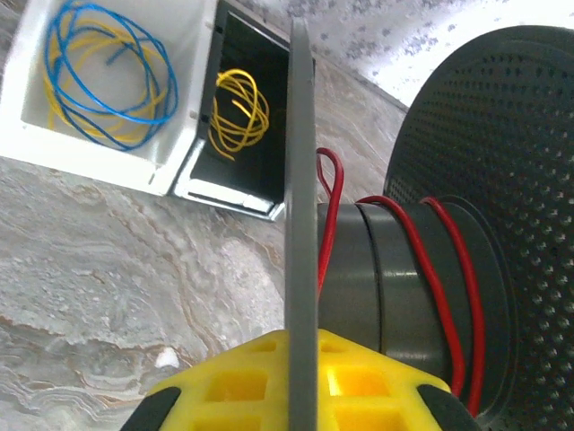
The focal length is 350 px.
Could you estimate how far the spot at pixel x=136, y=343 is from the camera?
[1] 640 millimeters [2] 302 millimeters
2
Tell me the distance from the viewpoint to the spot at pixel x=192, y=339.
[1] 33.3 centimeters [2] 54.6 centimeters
1
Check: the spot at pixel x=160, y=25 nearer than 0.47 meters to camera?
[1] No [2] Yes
2
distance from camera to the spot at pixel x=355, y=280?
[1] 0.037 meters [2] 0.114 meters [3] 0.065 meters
2
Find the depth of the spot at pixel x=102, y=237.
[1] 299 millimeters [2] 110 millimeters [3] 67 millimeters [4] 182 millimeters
1
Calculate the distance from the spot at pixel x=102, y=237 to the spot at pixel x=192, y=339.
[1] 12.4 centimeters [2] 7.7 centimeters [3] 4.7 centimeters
1
